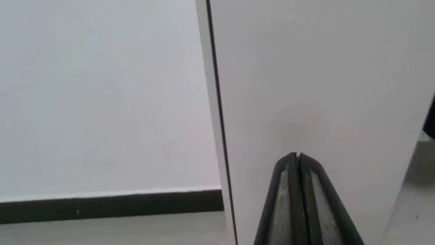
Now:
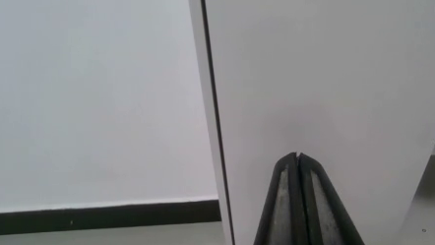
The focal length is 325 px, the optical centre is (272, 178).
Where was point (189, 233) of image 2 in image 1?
[191, 222]
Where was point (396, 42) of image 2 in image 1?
[384, 29]
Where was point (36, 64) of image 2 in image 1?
[46, 56]
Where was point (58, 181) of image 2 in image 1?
[65, 171]
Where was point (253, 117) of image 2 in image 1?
[254, 99]
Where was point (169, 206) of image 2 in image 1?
[172, 195]
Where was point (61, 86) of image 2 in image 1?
[69, 77]
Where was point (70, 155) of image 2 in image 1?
[77, 146]
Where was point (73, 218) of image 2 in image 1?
[79, 208]
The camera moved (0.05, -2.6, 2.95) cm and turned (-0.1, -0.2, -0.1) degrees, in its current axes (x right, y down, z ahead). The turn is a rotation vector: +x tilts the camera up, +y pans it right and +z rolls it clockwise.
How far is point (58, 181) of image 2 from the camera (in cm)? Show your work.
In image 1: (65, 171)
Lens distortion: small
Without the rotation = (65, 171) rotated by (0.1, 0.2, 0.1) degrees = (67, 170)
Shift in y = 170 − 181 = -11 px
Pixels from centre = 170 − 178 = -8 px
Depth = (focal length × move down − pixels from centre × move ahead) / shift = (325 × (-2.6) − (-8) × 2.95) / (-11) = (-845 − (-23.6)) / (-11) = -821.4 / (-11) = 74.7 cm
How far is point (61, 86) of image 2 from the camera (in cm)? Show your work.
In image 1: (69, 77)
Lens distortion: small
Without the rotation = (69, 77) rotated by (0.1, 0.2, 0.1) degrees = (71, 76)
Shift in x = 71 − 61 = 10 px
Pixels from centre = 71 − 272 = -201 px
Depth = (focal length × move right − pixels from centre × move ahead) / shift = (325 × 0.05 − (-201) × 2.95) / 10 = (16.25 − (-592.95)) / 10 = 609.2 / 10 = 60.9 cm
